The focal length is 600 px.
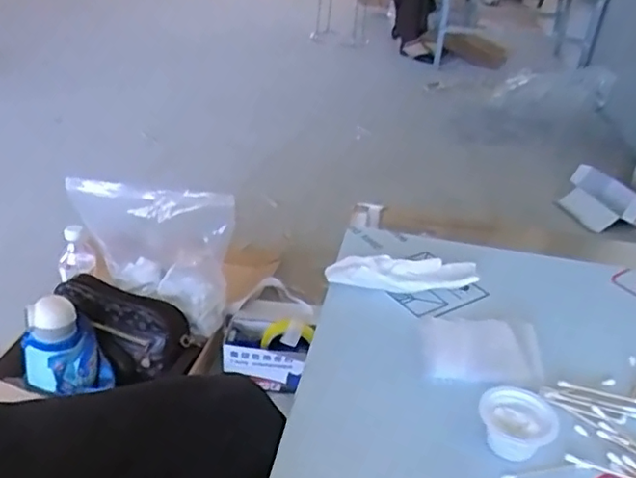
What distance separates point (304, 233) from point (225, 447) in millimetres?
1193

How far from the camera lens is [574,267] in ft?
2.154

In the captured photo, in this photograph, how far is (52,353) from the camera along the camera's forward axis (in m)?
0.925

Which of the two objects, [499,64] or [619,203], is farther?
[499,64]

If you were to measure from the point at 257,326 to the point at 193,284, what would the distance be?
0.451ft

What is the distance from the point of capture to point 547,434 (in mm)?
419

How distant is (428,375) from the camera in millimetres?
497

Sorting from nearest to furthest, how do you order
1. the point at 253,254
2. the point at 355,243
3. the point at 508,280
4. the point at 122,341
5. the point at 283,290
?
1. the point at 508,280
2. the point at 355,243
3. the point at 122,341
4. the point at 283,290
5. the point at 253,254

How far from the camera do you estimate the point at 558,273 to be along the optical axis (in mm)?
645

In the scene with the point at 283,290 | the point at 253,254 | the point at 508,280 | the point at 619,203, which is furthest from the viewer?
the point at 619,203

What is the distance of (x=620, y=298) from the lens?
0.610 metres

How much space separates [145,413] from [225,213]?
0.568m

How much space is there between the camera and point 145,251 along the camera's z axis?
1115mm

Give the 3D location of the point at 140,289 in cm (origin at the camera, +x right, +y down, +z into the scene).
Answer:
(-31.5, 9.0, 106.1)

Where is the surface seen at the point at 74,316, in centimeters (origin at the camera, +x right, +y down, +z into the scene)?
(-38.4, 12.2, 94.5)

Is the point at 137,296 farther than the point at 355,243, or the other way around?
the point at 137,296

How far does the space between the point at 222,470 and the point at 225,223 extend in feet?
1.923

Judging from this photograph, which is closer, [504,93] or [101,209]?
[101,209]

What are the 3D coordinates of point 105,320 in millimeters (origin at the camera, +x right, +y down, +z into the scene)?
(-361, 138, 1017)

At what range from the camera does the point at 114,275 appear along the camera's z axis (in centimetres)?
107.3

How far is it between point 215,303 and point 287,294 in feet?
0.670

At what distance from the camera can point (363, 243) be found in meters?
0.683

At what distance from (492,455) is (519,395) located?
0.163 ft
